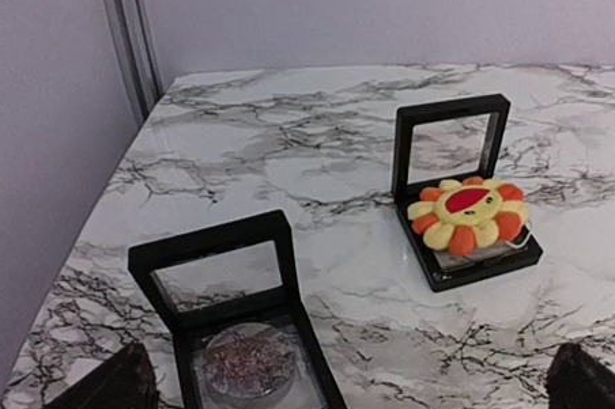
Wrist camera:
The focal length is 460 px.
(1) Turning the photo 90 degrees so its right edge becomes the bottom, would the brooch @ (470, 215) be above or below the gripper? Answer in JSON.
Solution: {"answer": "below"}
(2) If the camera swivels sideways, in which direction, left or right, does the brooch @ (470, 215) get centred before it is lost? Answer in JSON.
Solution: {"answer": "right"}
